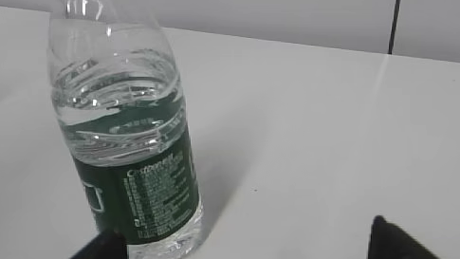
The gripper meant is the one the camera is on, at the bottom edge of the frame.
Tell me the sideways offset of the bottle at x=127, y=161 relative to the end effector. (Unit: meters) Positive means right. -0.052
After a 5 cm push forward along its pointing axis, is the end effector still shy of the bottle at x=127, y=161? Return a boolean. True
